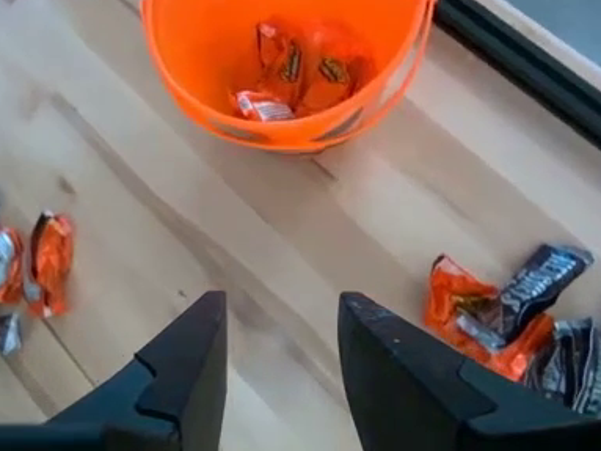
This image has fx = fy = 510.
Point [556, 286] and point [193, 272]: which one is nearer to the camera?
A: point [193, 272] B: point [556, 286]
B
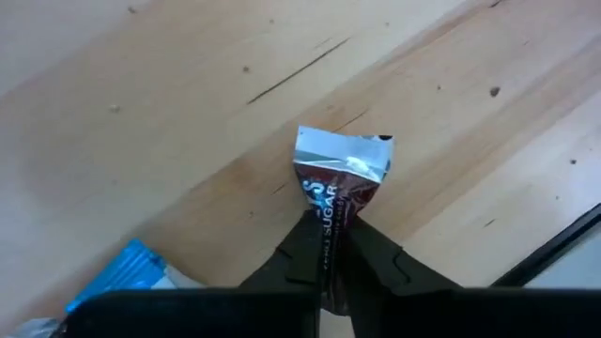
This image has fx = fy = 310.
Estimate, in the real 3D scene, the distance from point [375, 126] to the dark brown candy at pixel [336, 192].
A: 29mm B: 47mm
A
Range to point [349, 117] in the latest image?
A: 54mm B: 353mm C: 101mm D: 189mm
C
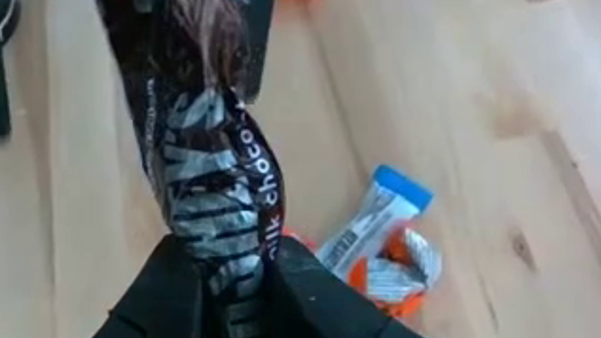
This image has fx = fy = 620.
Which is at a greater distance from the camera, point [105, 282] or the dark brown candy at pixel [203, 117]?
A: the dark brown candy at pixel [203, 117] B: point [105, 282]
B
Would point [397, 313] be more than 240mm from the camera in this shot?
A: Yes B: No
A
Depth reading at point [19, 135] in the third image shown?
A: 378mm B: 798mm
A
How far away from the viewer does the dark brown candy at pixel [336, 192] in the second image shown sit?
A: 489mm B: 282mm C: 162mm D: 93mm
D
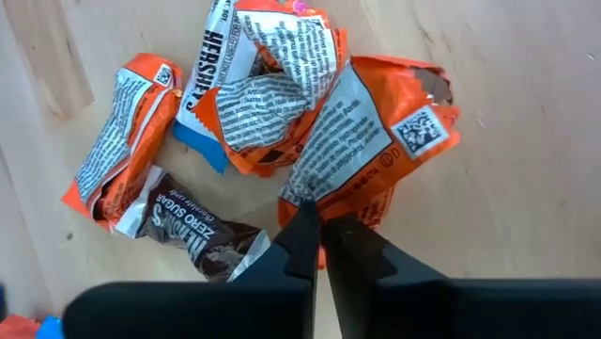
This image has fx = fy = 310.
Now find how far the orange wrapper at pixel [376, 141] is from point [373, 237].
24mm
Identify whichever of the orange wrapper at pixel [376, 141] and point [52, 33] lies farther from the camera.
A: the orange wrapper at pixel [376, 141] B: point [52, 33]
B
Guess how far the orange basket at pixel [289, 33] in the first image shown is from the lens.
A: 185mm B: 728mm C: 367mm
C
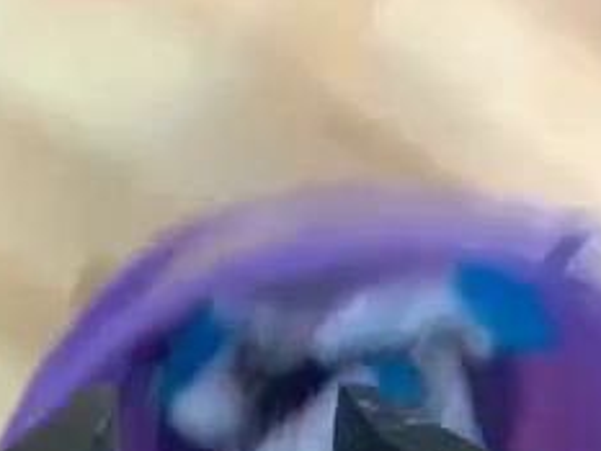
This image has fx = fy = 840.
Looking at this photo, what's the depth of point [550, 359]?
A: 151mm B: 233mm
B
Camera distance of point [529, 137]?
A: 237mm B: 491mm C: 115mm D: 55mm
A
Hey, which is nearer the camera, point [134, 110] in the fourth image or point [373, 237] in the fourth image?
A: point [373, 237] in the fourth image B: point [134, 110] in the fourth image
A
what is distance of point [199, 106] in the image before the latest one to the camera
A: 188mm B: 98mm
B
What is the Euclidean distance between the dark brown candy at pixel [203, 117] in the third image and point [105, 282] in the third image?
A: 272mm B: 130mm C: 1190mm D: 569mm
A
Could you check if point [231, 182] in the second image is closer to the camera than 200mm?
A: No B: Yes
B
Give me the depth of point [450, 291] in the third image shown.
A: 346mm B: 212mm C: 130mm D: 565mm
A
